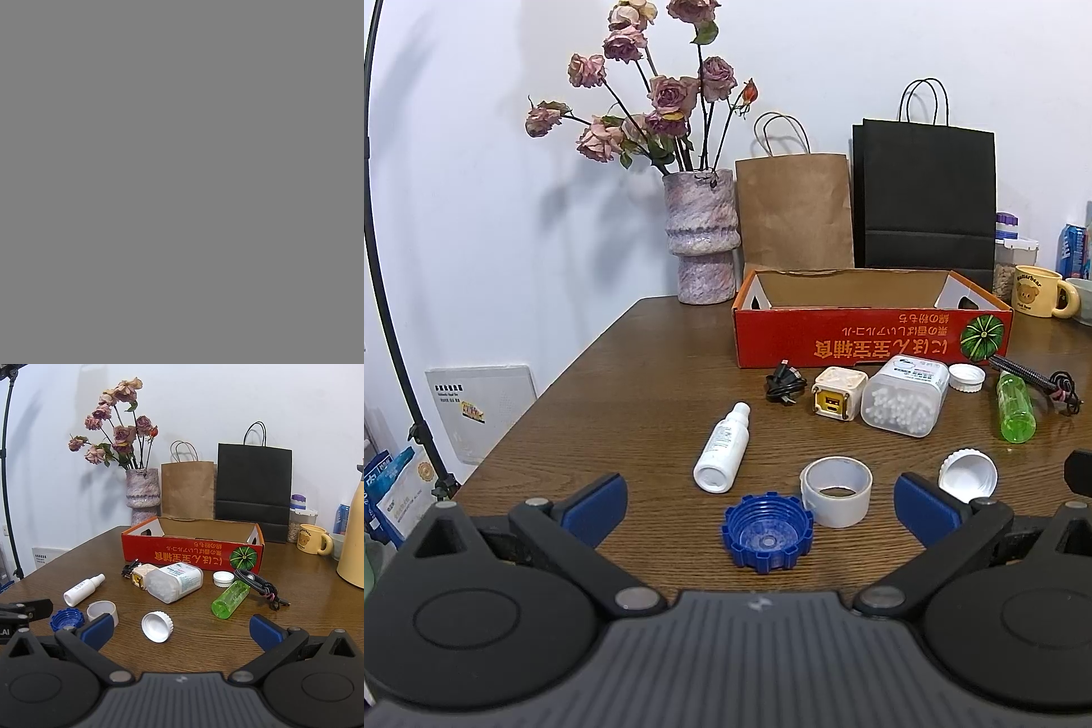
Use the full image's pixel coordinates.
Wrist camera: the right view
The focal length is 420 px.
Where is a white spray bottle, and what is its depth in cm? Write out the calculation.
Pixel: (722, 450)
Opposite edges: (707, 440), (743, 454)
Span in the image = sqrt((743 - 707)^2 + (454 - 440)^2) = 39 px
Physical span: about 2.8 cm
Distance = focal length * physical span / span in the image = 420 * 2.8 / 39 = 30.2 cm
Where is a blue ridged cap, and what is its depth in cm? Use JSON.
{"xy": [768, 532], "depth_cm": 24.3}
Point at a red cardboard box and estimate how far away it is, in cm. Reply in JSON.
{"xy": [871, 341], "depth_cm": 45.8}
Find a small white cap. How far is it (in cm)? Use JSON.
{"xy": [967, 379], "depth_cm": 40.1}
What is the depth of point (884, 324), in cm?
44.7
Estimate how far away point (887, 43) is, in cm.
61.4
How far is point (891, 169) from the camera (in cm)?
63.7
